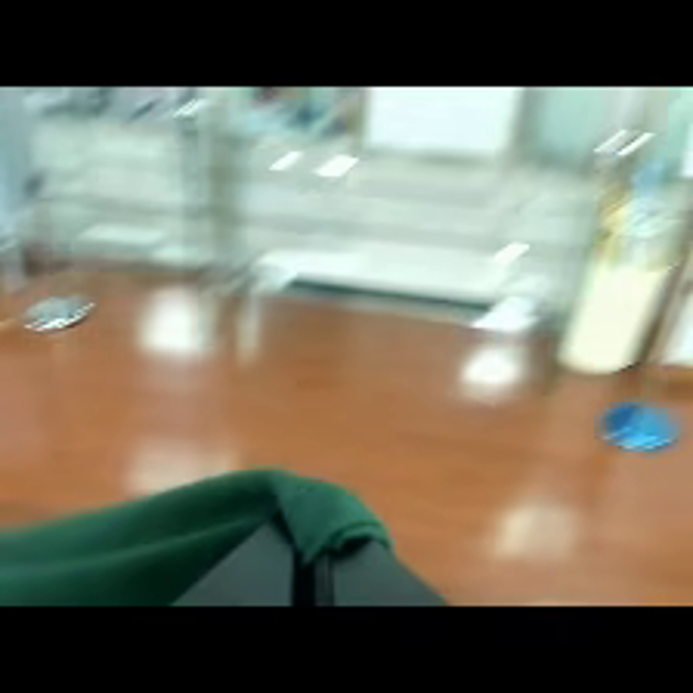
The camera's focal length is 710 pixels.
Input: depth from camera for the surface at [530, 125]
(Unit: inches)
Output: Approx. 49.1 in
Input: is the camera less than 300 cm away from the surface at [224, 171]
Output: Yep
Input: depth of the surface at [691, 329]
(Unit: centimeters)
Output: Approx. 126.3 cm
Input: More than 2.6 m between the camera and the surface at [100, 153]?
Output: Nope
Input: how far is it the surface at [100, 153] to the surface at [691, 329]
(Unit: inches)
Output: Approx. 48.3 in
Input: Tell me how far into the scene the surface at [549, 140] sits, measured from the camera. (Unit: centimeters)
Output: Approx. 125.3 cm
